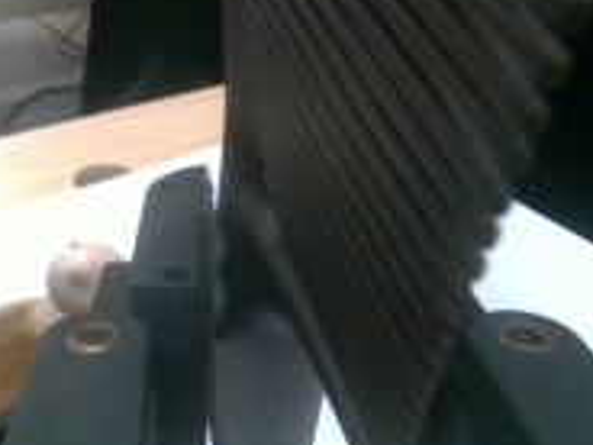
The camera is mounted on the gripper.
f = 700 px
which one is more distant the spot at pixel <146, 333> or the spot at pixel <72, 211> the spot at pixel <72, 211>
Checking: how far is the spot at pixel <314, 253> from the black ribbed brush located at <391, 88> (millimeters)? 26 millimetres
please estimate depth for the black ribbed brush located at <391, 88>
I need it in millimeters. 60 millimetres
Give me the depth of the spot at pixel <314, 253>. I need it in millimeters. 81 millimetres
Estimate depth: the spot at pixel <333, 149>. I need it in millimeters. 72 millimetres
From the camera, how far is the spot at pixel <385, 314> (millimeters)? 69 millimetres
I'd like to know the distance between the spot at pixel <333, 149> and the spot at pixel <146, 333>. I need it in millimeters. 27 millimetres
